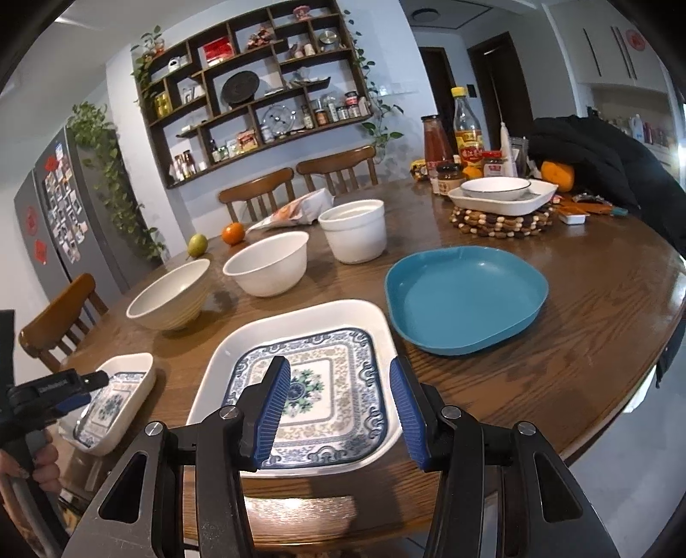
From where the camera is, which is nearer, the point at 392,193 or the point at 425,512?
the point at 425,512

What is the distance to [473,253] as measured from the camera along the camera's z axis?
0.762 feet

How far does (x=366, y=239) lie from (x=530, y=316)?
20.4cm

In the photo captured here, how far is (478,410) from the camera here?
12.4 cm

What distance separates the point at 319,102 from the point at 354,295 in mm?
1379

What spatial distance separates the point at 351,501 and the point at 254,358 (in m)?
0.143

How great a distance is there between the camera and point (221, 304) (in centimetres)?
33.0

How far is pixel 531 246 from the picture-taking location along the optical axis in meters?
0.250

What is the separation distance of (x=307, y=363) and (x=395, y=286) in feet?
0.324

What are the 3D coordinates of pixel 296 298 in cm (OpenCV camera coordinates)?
(-4.9, 0.6, 28.9)

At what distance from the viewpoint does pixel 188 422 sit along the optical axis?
0.461 ft

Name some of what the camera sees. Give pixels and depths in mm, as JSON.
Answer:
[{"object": "matching patterned plate", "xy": [312, 378], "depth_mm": 178}]

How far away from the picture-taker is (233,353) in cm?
21.4

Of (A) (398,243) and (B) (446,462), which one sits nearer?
(B) (446,462)

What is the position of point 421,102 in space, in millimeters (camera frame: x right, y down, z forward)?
(489, -1155, 1246)

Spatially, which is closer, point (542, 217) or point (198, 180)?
point (542, 217)

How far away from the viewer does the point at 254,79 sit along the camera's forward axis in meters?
1.042

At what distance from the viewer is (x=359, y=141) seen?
1.366m
